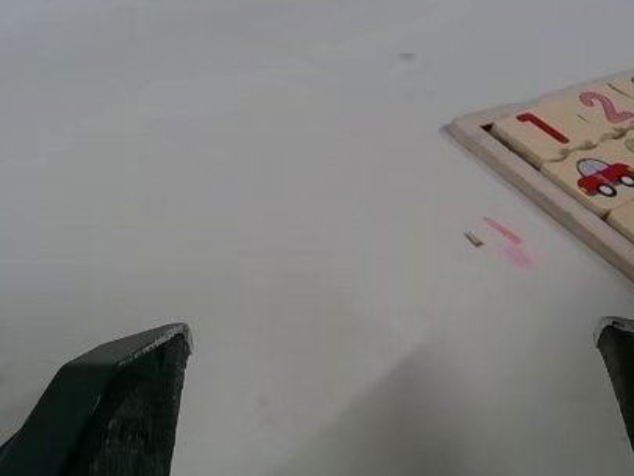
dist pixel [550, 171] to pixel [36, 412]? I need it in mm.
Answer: approx. 182 mm
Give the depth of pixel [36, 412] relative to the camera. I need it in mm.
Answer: approx. 67 mm
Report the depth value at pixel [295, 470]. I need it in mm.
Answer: approx. 121 mm
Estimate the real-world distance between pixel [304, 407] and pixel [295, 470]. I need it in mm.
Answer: approx. 15 mm
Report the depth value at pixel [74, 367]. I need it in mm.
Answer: approx. 75 mm
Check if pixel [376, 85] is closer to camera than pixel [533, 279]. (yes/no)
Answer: no
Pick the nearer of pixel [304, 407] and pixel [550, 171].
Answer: pixel [304, 407]
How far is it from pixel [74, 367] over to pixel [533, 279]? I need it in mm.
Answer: approx. 133 mm
